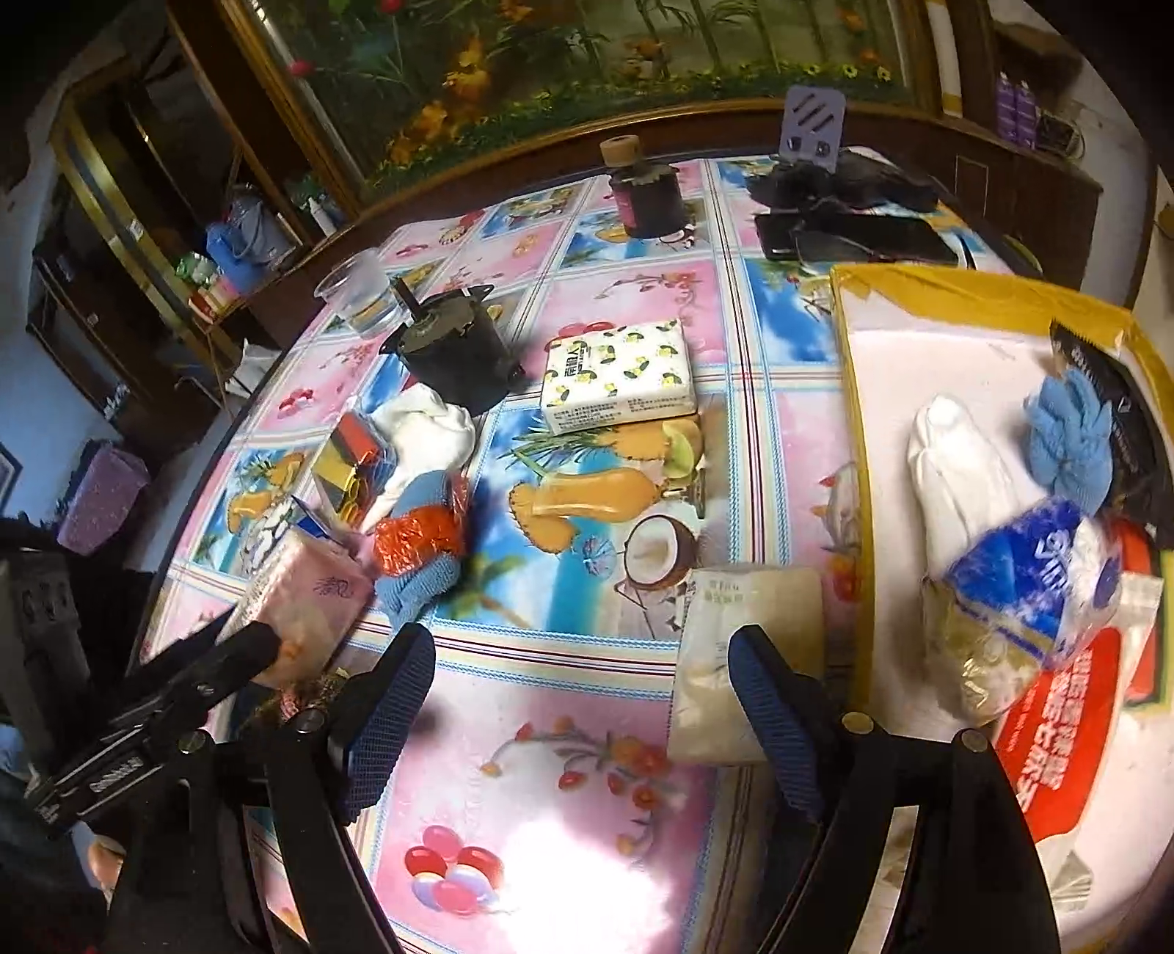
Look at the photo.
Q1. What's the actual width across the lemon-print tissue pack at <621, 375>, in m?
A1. 0.075 m

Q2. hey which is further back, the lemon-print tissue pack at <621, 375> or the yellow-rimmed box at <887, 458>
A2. the lemon-print tissue pack

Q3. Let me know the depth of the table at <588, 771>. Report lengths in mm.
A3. 143 mm

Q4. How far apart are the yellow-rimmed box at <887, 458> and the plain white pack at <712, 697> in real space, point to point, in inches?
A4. 5.1 in

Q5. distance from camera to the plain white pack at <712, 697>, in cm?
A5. 12.8 cm

